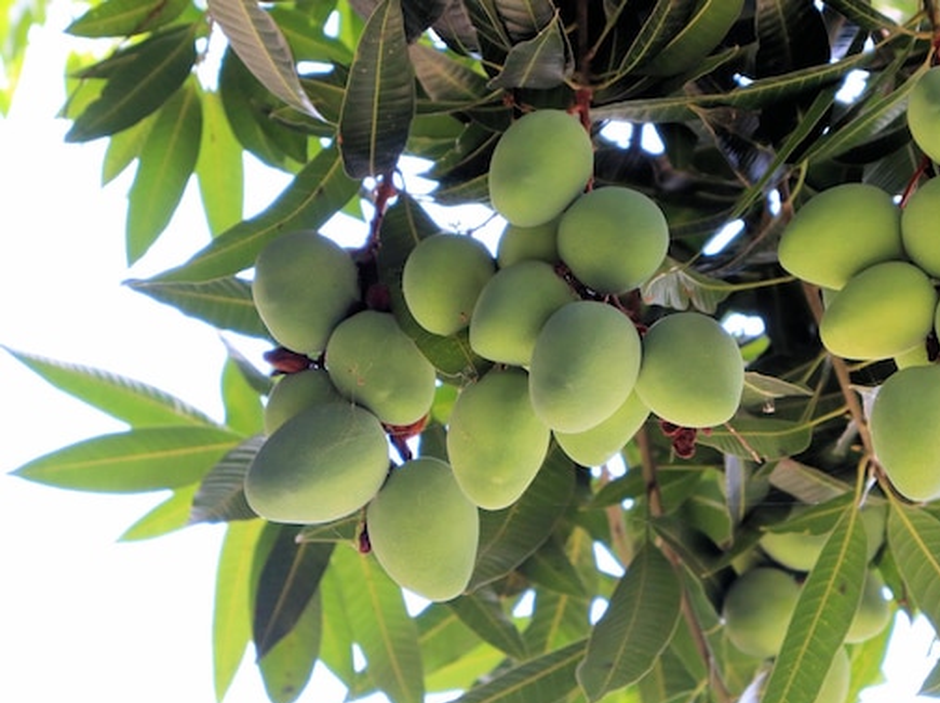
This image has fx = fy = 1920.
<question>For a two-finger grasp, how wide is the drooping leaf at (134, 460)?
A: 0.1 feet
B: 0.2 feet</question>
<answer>B: 0.2 feet</answer>
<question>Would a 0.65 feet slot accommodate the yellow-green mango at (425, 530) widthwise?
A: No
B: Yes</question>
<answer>B: Yes</answer>
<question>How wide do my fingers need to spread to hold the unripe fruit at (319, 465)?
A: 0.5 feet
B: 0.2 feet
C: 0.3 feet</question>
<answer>C: 0.3 feet</answer>
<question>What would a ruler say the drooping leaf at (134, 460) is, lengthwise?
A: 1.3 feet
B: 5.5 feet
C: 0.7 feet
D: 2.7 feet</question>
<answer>C: 0.7 feet</answer>
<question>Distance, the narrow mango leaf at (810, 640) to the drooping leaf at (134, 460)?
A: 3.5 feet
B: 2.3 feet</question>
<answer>B: 2.3 feet</answer>
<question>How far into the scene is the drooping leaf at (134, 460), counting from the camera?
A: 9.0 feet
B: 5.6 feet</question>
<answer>B: 5.6 feet</answer>
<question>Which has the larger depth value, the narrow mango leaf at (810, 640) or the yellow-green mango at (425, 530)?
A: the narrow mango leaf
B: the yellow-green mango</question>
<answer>A: the narrow mango leaf</answer>
